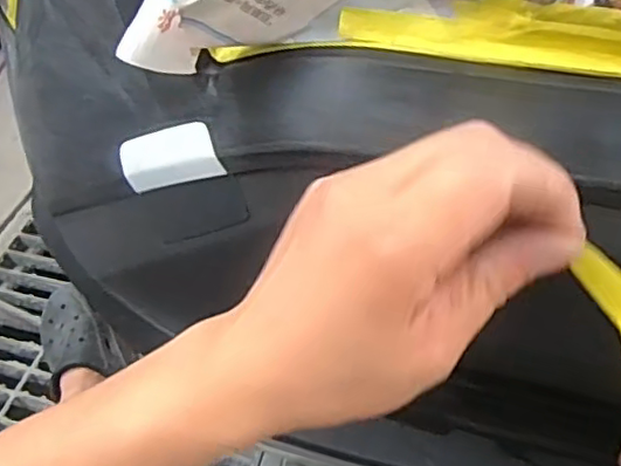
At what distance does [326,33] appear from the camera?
1.076 ft

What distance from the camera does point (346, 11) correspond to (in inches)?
12.65

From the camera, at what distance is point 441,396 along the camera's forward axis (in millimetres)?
499

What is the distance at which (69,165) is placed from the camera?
0.535m

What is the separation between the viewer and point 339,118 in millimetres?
330

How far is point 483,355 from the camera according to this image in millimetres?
498

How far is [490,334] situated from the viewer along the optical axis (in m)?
0.499

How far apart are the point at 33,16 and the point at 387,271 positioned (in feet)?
1.522

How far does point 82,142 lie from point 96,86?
59 millimetres

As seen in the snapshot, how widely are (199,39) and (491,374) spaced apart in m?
0.317

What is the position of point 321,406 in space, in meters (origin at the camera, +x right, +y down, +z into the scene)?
(0.003, 0.062, 0.238)

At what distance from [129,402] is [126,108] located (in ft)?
0.794

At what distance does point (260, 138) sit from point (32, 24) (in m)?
0.312

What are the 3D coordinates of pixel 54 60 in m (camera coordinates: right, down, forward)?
(-0.197, -0.132, 0.511)

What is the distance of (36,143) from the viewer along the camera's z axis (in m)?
0.620

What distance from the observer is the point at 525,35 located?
301 millimetres

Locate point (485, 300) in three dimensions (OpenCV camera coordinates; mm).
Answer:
(56, 22, 226)
